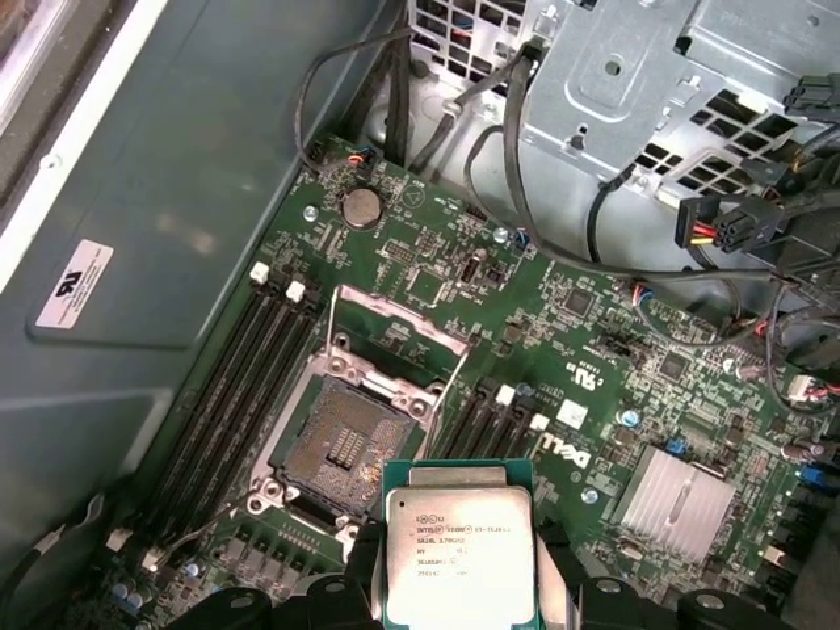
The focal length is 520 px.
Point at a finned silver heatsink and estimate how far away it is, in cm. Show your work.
Position in the image: (675, 504)
Opposite edges: (630, 483), (718, 527)
Apparent size = √((718 − 630)² + (527 − 483)²) = 98 px
True size ≈ 4.5 cm
Distance = focal length × true size / apparent size = 520 × 4.5 / 98 = 23.9 cm
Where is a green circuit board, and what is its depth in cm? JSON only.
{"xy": [534, 318], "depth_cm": 26.9}
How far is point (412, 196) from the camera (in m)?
0.275
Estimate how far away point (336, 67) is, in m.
0.262
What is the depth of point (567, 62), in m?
0.194
